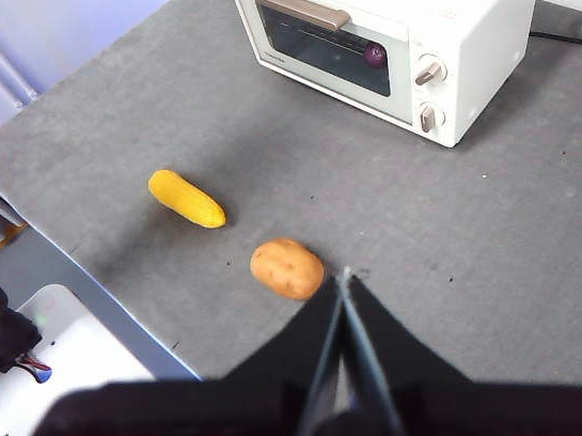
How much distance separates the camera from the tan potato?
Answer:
Approx. 21.4in.
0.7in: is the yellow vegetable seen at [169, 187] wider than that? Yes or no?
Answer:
Yes.
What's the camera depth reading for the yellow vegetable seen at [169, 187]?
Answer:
Approx. 25.7in.
